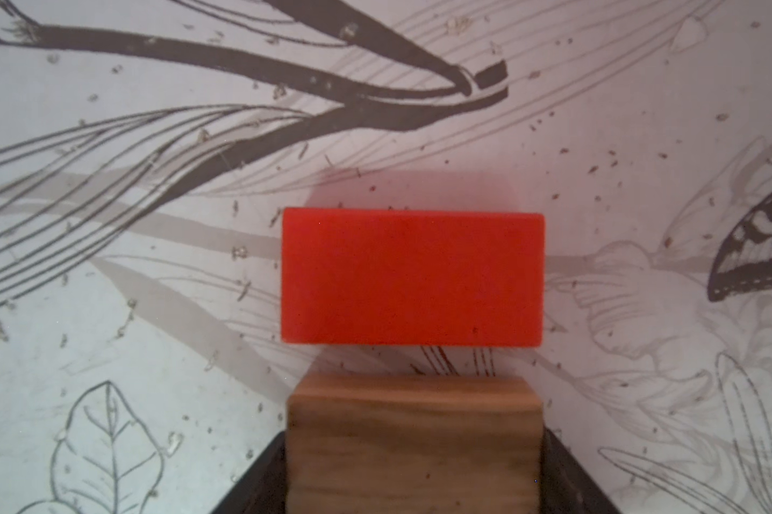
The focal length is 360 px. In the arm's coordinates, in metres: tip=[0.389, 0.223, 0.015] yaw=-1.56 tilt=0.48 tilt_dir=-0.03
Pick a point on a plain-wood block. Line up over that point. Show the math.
Plain-wood block: pixel (412, 466)
Where the gripper would land: (415, 452)
Gap right in the image ≈ -0.001 m
Gap up in the image ≈ 0.004 m
Image right, in the arm's axes = (cos(yaw), sin(yaw)) = (cos(-1.56), sin(-1.56)) = (0.011, -1.000)
Image up, in the arm's axes = (-sin(yaw), cos(yaw)) = (1.000, 0.011)
Move = gap right * image right + gap up * image up = -0.001 * (0.011, -1.000) + 0.004 * (1.000, 0.011) = (0.004, 0.001) m
New position = tip + move = (0.389, 0.223) + (0.004, 0.001) = (0.393, 0.224) m
Distance to move = sqrt(0.004^2 + 0.001^2) = 0.004 m
Lined up before the move (within 0.02 m)? 0.004 < 0.02, so yes
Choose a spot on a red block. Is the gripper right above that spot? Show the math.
Red block: pixel (412, 279)
Where the gripper would land: (415, 452)
Gap right in the image ≈ -0.002 m
Gap up in the image ≈ 0.043 m
Image right, in the arm's axes = (cos(yaw), sin(yaw)) = (cos(-1.56), sin(-1.56)) = (0.011, -1.000)
Image up, in the arm's axes = (-sin(yaw), cos(yaw)) = (1.000, 0.011)
Move = gap right * image right + gap up * image up = -0.002 * (0.011, -1.000) + 0.043 * (1.000, 0.011) = (0.043, 0.002) m
New position = tip + move = (0.389, 0.223) + (0.043, 0.002) = (0.432, 0.225) m
Distance to move = sqrt(0.043^2 + 0.002^2) = 0.043 m
Lined up (within 0.02 m)? 0.043 >= 0.02, so no
